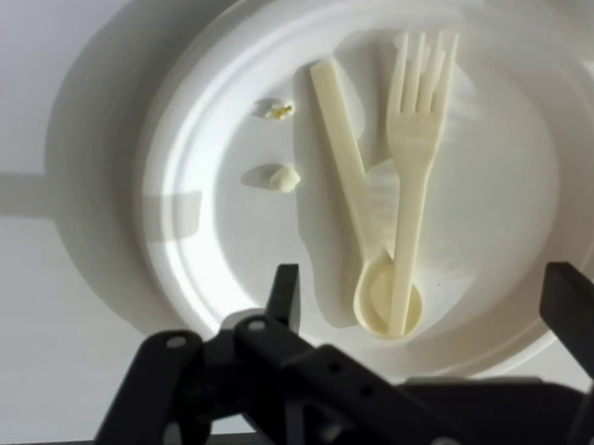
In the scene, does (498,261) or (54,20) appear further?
(498,261)

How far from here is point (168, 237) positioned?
0.694ft

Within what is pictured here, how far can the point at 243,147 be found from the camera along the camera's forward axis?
19.9cm

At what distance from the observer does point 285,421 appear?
10.0 cm

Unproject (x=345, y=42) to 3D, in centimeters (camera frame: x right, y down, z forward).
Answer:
(1.8, -6.8, 16.9)

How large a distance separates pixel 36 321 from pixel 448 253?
0.734 feet

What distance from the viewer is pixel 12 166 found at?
0.213 meters

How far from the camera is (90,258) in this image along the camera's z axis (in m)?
0.237

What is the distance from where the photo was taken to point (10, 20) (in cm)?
17.9

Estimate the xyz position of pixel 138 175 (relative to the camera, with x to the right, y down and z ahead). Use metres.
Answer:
(-0.069, -0.021, 0.207)

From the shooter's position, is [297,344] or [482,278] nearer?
[297,344]

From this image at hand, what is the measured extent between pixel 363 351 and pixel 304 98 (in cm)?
15.2

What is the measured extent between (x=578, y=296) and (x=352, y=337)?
0.145m

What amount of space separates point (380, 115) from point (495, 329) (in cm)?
14.2

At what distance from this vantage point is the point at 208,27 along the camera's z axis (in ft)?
0.563

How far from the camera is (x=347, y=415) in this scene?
7.9 centimetres

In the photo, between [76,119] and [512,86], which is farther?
[76,119]

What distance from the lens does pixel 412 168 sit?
19.4cm

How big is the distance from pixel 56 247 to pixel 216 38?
13.7 cm

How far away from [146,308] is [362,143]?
0.147 m

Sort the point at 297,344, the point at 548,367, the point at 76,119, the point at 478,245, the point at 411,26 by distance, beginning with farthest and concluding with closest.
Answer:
the point at 548,367
the point at 478,245
the point at 76,119
the point at 411,26
the point at 297,344

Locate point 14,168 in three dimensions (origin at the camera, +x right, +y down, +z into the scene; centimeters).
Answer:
(-12.4, -2.4, 21.4)

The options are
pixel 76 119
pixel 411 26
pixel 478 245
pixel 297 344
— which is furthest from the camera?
pixel 478 245
